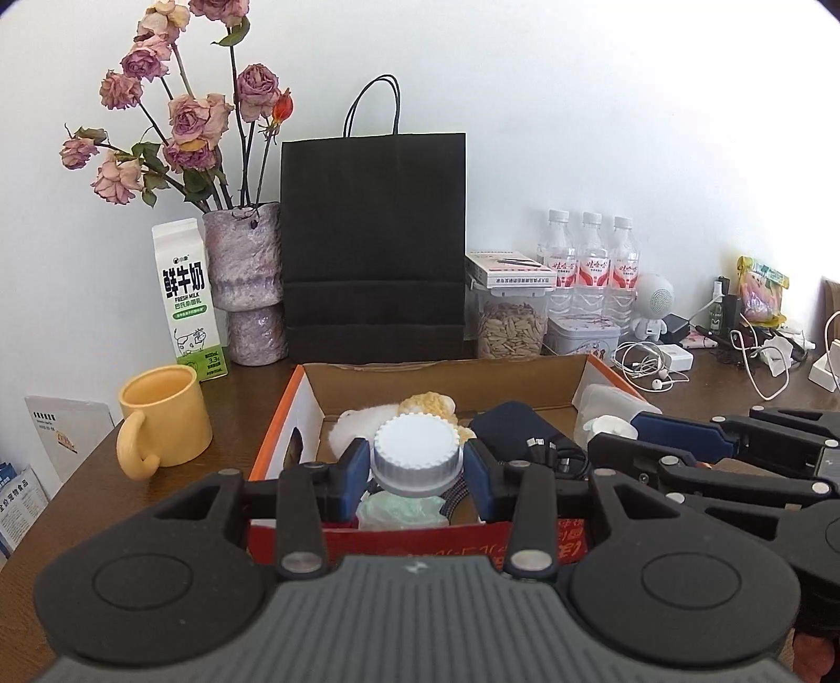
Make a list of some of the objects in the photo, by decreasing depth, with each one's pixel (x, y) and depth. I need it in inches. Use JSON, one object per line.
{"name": "plastic water bottle", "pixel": [621, 293], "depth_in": 23.6}
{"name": "plastic water bottle", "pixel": [556, 250], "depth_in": 23.2}
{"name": "plastic water bottle", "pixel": [594, 267], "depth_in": 23.0}
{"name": "clear plastic jar", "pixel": [513, 322], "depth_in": 21.4}
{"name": "black paper bag", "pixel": [372, 230], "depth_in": 19.8}
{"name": "purple flower vase", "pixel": [242, 245], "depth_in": 19.2}
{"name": "cardboard box", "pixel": [490, 269], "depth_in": 19.0}
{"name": "milk carton", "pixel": [181, 257], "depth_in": 17.7}
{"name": "cardboard box", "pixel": [315, 395], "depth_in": 16.5}
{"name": "plush toy", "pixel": [365, 423], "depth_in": 13.5}
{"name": "yellow mug", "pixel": [166, 423], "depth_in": 12.8}

